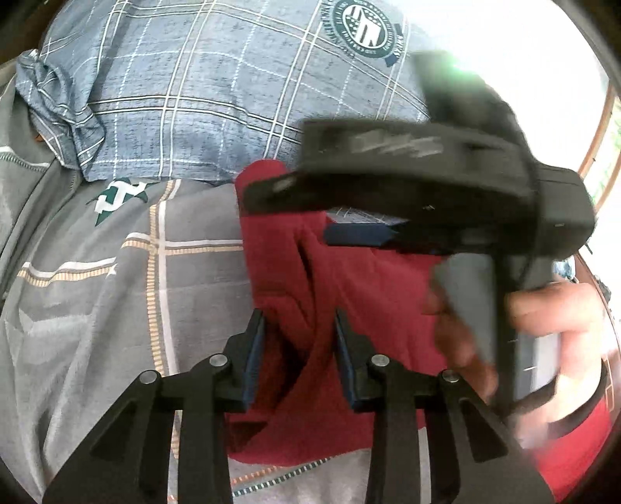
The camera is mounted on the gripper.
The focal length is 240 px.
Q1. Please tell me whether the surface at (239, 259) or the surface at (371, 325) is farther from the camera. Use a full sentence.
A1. Between the surface at (371, 325) and the surface at (239, 259), the one that lies farther from the camera is the surface at (239, 259).

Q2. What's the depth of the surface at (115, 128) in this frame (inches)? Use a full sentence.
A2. The distance between the lens and the surface at (115, 128) is 8.3 inches.

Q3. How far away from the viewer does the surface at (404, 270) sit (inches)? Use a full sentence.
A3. Relative to the camera, the surface at (404, 270) sits at a depth of 10.8 inches.

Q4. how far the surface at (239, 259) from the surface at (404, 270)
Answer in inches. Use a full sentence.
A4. The segment joining the surface at (239, 259) and the surface at (404, 270) has a length of 7.6 inches.

